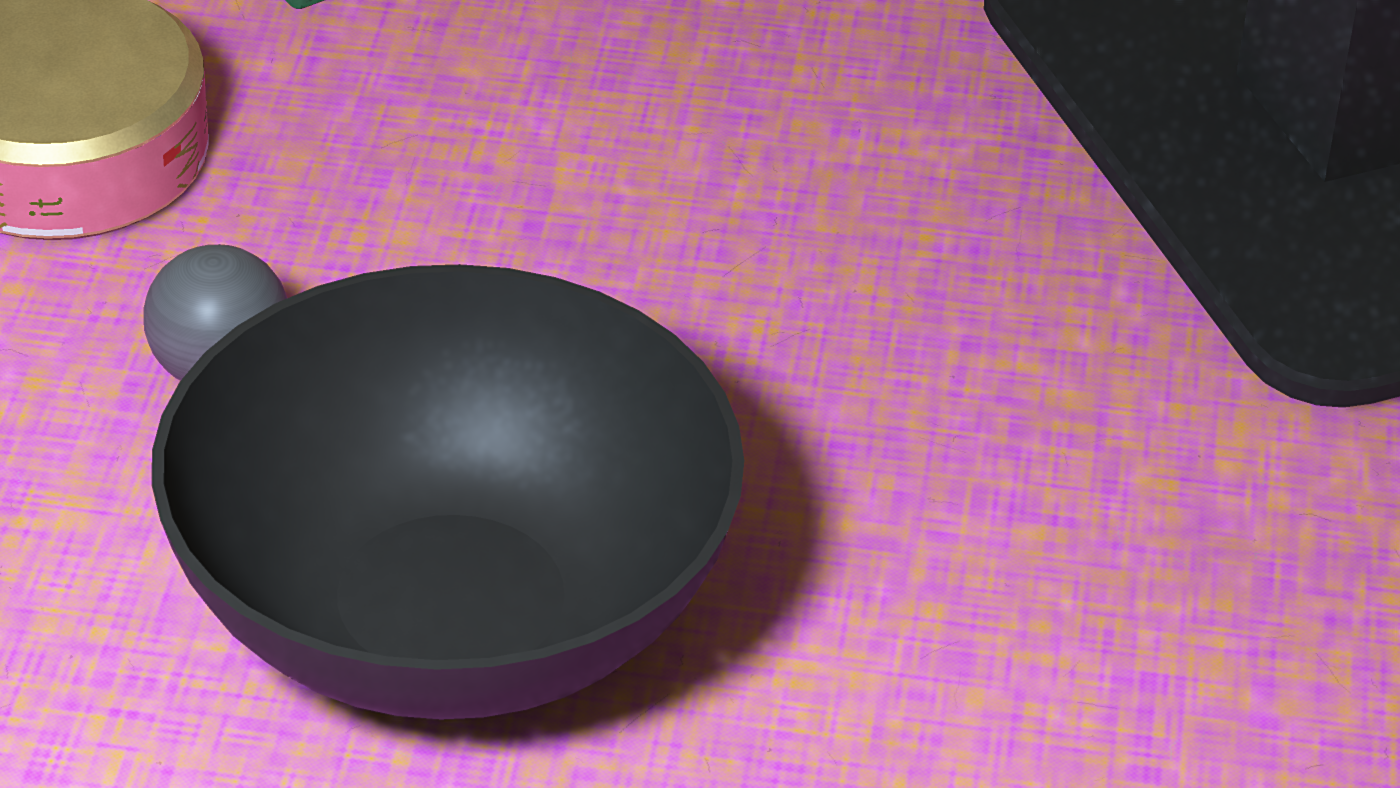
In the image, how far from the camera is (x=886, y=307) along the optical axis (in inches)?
42.83

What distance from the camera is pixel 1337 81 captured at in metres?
1.10

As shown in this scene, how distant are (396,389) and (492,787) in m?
0.12

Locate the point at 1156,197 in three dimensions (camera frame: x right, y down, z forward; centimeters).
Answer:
(13.2, -5.7, 111.3)

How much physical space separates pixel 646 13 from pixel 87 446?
9.88 inches

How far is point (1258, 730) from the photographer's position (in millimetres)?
971

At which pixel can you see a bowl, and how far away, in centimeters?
(447, 486), 101.9 centimeters

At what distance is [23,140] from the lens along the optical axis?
1075mm

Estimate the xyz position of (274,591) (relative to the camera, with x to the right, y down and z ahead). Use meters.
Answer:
(-0.109, 0.051, 0.982)

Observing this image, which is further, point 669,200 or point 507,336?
point 669,200

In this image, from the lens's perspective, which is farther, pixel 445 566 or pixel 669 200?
pixel 669 200

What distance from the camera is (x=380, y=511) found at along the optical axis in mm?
1012

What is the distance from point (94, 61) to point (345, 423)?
0.517 feet

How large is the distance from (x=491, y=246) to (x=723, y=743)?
7.97 inches

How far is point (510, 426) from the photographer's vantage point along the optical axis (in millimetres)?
1022

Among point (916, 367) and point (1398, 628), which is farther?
point (916, 367)

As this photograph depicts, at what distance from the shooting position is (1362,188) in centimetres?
111.9

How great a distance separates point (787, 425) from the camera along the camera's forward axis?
1050mm
